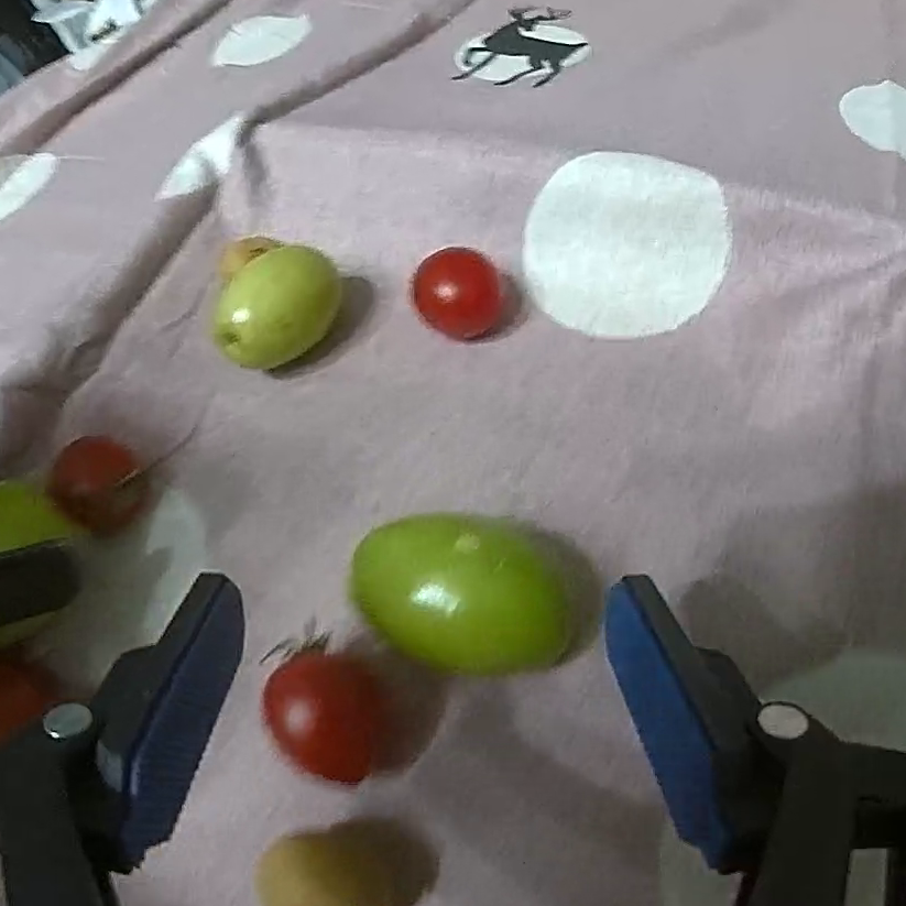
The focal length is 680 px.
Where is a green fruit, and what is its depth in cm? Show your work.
Pixel: (462, 593)
Edges: (462, 515), (462, 675)
Size in the image = 675 - 515 = 160 px
True size: about 3.4 cm
Depth = focal length * true size / size in the image = 680 * 3.4 / 160 = 14.4 cm
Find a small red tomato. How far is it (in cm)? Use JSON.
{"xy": [319, 715], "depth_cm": 13.2}
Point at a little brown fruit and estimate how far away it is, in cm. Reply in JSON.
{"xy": [325, 880], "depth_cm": 11.2}
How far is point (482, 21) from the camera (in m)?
0.35
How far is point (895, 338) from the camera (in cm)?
15.7
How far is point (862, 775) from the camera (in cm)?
6.4
